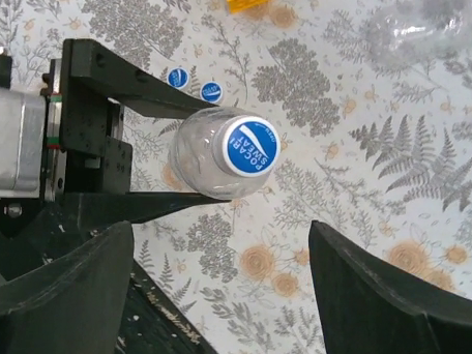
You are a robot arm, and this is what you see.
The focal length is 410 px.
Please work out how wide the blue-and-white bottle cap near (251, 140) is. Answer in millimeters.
Roughly 28 millimeters
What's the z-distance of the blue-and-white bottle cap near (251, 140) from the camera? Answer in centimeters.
Roughly 19.0 centimeters
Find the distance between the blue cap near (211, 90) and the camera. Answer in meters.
Roughly 0.503 meters
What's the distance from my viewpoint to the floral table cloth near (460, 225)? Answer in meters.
Roughly 0.463 meters
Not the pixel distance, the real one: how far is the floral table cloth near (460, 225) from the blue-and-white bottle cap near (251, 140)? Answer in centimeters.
Roughly 38.2 centimeters
